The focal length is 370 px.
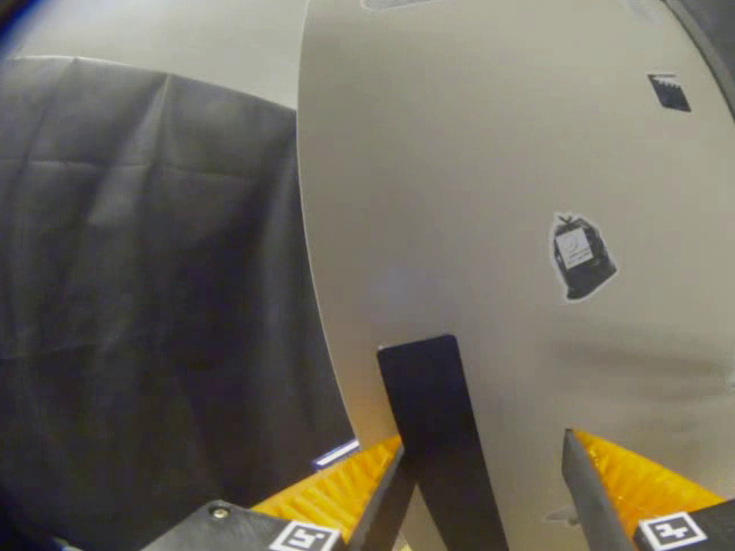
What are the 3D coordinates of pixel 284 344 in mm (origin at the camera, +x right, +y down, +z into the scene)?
(-203, 178, 857)

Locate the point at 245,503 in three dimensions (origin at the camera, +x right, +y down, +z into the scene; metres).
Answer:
(-0.352, 0.594, 0.709)

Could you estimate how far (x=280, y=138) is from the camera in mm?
1012

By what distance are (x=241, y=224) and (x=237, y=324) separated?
0.849 feet

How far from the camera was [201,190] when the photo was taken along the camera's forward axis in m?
0.779

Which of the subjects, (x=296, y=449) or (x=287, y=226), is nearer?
(x=296, y=449)

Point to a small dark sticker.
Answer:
[581, 257]

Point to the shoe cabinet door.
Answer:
(503, 208)

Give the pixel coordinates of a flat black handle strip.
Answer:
(432, 402)

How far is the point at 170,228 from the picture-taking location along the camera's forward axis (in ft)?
2.350

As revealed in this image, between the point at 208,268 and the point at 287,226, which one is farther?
the point at 287,226

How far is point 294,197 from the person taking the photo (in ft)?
3.319

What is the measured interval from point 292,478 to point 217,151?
88.4cm

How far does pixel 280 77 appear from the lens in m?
1.162

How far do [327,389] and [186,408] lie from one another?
14.56 inches

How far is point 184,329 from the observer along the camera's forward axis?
2.368ft

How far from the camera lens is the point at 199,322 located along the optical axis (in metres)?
0.746

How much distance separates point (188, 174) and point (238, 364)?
479 mm

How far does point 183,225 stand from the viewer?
742 mm
